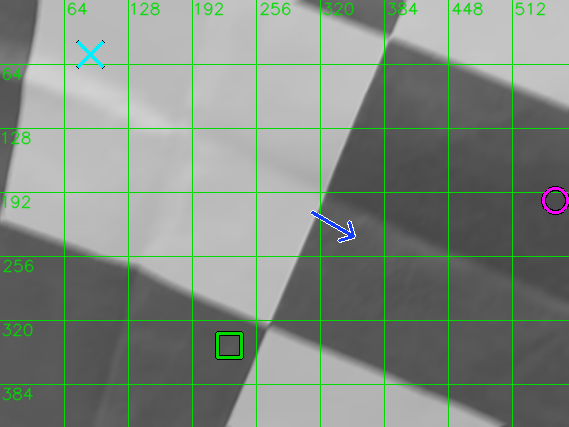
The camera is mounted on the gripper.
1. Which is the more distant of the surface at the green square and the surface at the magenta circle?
surface at the green square
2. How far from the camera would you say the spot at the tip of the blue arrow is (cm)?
34.0
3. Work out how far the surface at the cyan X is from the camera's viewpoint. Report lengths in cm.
33.1
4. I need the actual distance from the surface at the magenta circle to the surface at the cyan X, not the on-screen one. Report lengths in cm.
21.6
